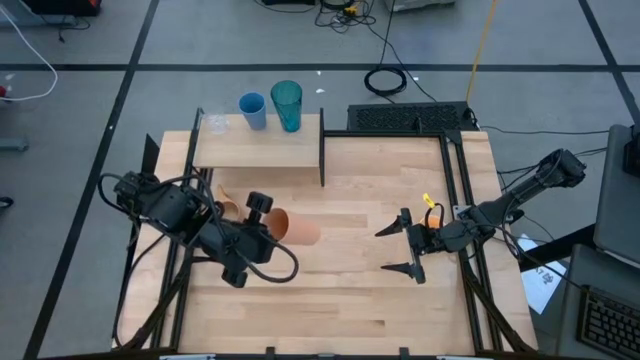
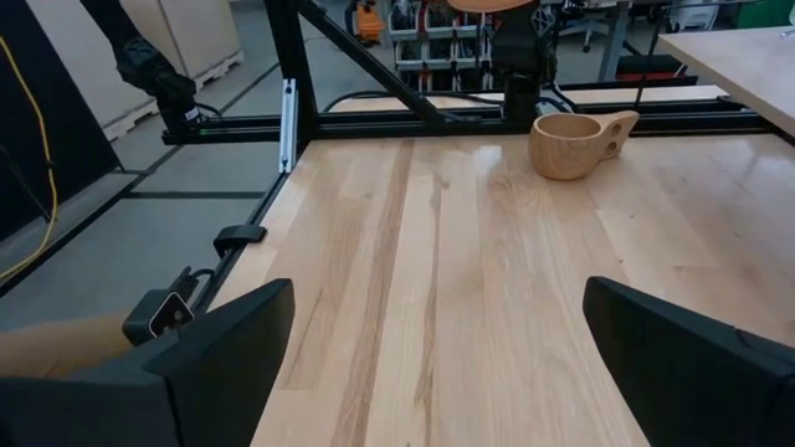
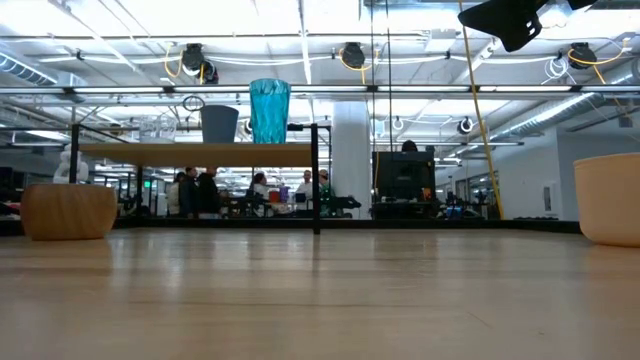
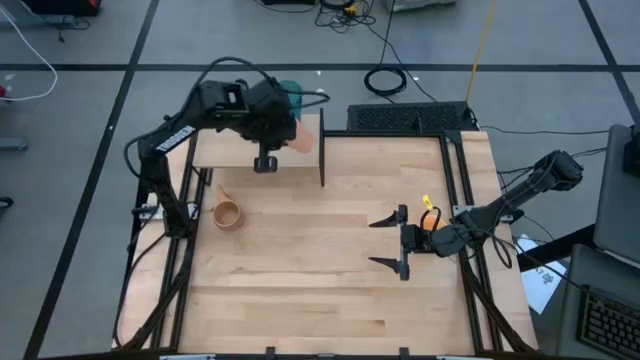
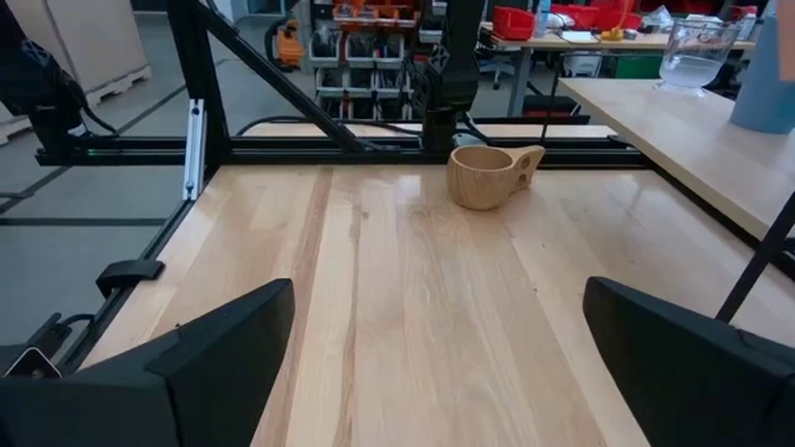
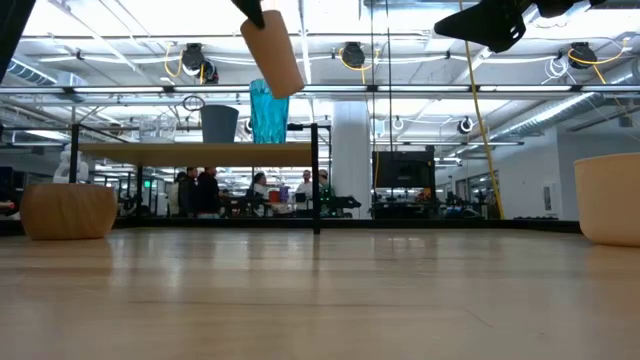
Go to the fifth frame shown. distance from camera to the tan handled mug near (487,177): 0.519 m.
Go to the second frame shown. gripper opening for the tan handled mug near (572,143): 0.084 m.
